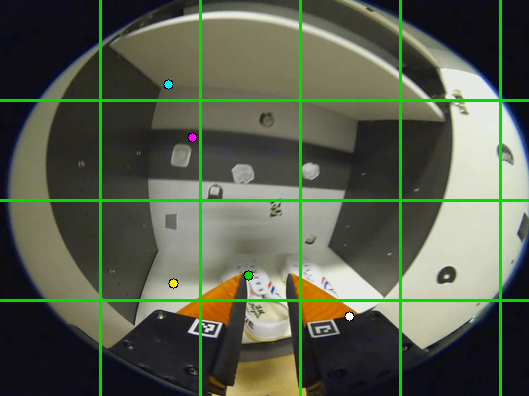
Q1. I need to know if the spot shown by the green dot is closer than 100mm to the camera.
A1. no

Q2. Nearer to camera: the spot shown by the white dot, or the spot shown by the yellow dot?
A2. the spot shown by the white dot

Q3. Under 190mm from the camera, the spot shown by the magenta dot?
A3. no

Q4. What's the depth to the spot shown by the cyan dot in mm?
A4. approx. 242mm

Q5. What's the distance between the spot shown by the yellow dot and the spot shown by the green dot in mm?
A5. approx. 154mm

